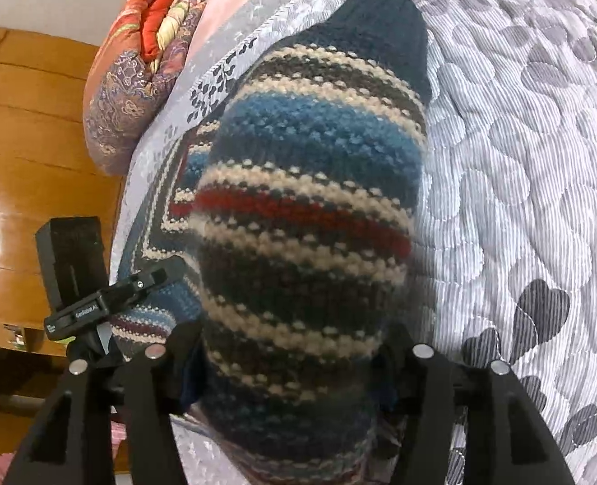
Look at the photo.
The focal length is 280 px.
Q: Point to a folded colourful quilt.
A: 140,64
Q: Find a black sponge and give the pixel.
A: not in this picture
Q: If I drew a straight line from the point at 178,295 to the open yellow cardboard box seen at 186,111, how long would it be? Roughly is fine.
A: no open yellow cardboard box in view
